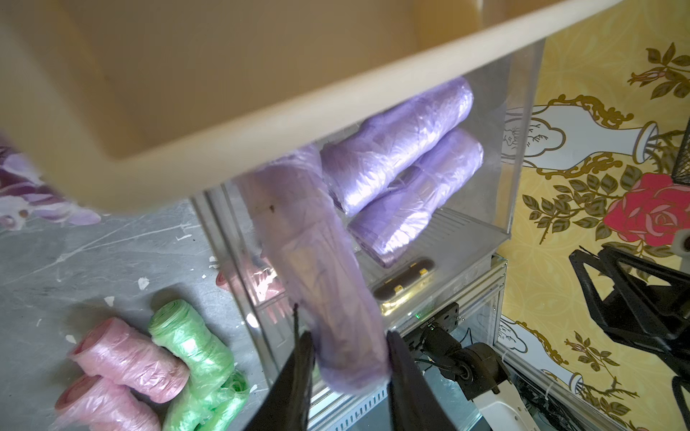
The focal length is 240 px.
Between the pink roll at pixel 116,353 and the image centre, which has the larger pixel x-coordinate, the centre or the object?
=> the centre
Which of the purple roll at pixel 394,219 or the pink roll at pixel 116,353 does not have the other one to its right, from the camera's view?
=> the purple roll
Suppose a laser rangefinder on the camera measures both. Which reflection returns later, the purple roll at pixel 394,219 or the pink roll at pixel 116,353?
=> the pink roll
